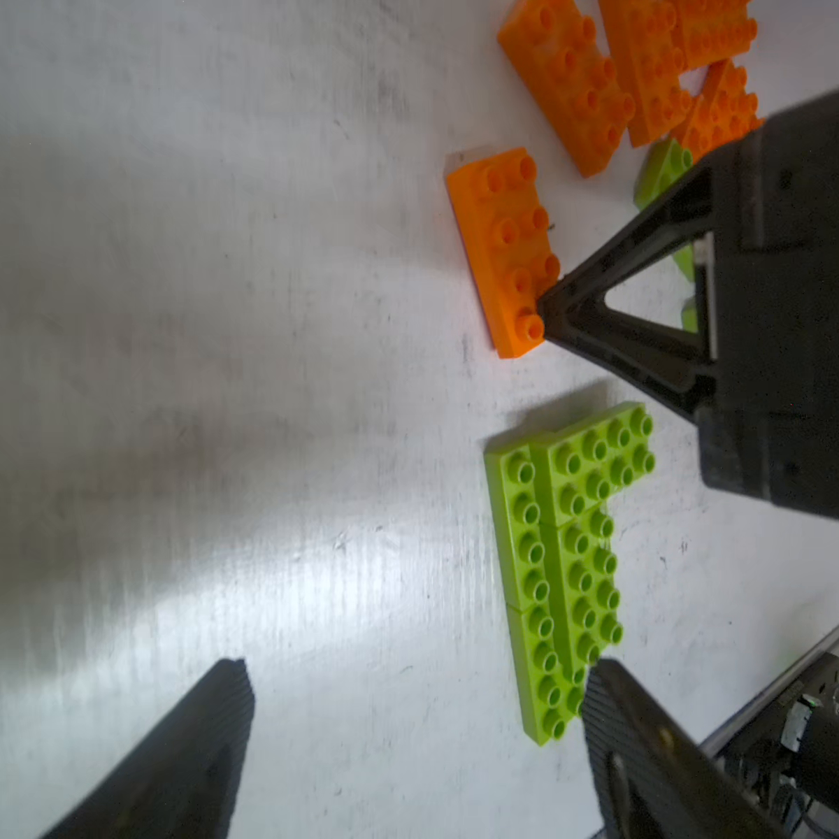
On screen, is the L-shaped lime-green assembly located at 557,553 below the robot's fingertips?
No.
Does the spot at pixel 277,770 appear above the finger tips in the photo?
No.
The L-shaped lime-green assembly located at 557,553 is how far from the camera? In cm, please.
18.6 centimeters.
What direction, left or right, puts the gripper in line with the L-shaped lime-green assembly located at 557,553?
Right.
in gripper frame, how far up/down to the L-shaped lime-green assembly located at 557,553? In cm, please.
4.1 centimeters down.
